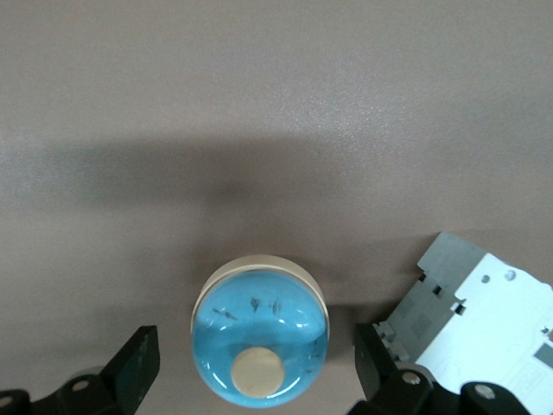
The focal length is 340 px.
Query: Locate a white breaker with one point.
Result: <484, 321>
